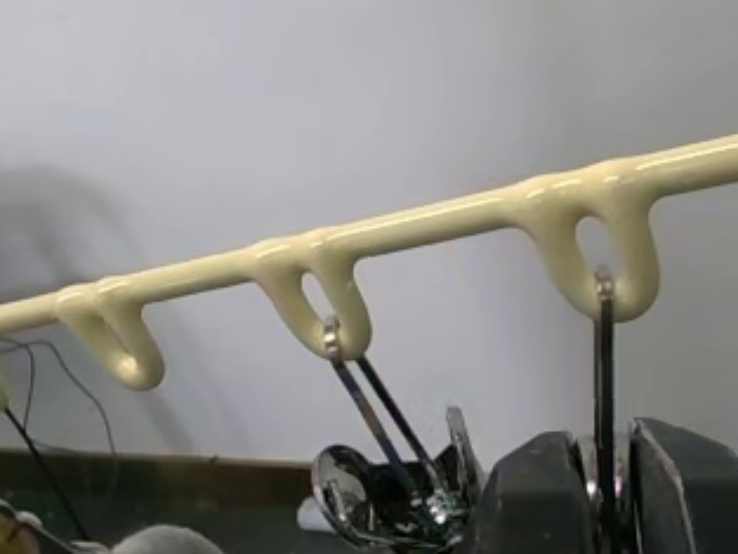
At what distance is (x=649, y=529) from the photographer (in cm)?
8.1

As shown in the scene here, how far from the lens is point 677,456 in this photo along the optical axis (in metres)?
0.08

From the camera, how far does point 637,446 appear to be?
0.09 m

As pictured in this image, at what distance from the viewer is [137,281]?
155mm
